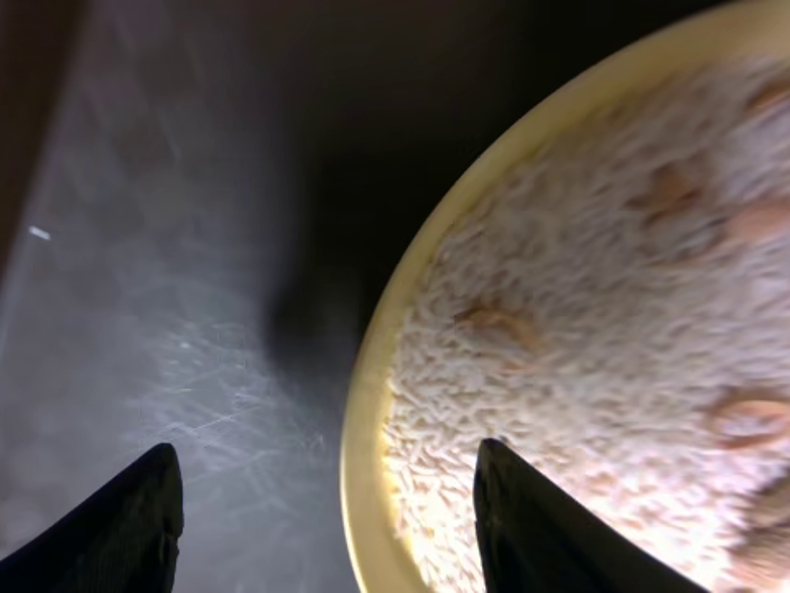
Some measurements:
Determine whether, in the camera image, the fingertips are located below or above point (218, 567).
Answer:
In the camera image, the fingertips are above point (218, 567).
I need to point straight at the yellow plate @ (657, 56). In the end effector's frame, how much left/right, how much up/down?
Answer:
Go 2.8 in right and 2.8 in up.
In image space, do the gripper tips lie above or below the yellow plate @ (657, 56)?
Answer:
In the photo, the gripper tips are below the yellow plate @ (657, 56).
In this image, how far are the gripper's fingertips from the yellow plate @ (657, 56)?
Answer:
The gap is 4.4 in.
